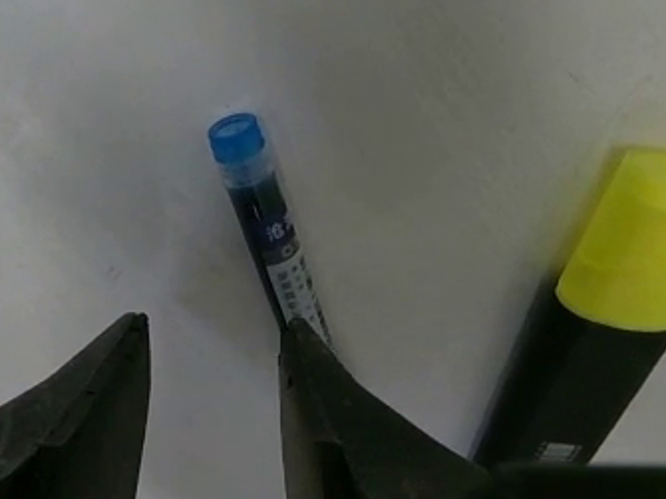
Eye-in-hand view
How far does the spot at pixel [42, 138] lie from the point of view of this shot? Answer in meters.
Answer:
0.136 m.
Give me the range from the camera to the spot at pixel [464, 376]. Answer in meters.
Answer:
0.184 m.
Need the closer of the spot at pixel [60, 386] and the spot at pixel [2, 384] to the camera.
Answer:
The spot at pixel [60, 386].
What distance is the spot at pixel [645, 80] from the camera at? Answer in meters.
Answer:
0.148 m.
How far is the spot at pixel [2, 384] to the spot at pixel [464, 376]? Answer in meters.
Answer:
0.104 m.
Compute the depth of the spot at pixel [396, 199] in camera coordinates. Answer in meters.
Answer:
0.154 m.
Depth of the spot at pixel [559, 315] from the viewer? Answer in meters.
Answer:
0.164 m.
